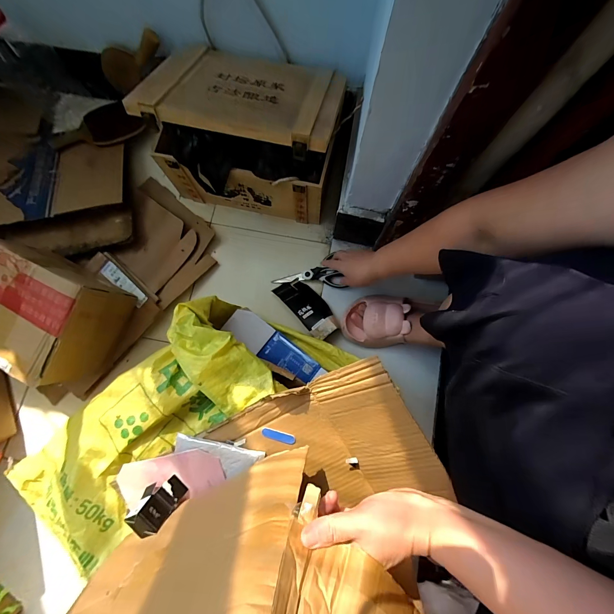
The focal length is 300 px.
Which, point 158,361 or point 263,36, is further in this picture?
point 263,36

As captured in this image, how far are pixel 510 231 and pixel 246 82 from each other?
21.53 inches

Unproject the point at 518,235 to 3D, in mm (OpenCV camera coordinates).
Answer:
(200, -68, 284)

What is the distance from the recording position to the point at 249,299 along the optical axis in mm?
703

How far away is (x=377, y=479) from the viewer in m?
0.420

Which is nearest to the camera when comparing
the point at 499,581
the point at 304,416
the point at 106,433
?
the point at 499,581

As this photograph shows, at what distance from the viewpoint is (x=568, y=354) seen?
0.207 meters

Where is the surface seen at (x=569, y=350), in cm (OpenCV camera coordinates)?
(18.1, 3.0, 20.6)

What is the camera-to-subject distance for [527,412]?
0.241 meters

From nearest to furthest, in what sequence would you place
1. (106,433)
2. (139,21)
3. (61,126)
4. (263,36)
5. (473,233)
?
1. (473,233)
2. (106,433)
3. (263,36)
4. (139,21)
5. (61,126)

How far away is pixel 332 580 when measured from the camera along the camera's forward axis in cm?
24.6

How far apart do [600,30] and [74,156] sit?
0.963 metres

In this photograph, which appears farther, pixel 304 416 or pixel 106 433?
pixel 106 433

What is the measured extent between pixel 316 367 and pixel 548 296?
42.6 centimetres

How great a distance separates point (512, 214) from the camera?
0.288 m

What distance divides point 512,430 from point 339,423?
0.683ft

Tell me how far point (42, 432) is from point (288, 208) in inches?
28.34

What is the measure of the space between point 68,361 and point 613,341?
72.5 cm

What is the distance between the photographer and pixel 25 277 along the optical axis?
1.683 feet

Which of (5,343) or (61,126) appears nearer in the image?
(5,343)

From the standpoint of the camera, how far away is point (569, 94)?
275 mm

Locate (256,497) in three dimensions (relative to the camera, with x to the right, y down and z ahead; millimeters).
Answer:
(-55, 205, 322)

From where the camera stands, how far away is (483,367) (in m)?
0.270
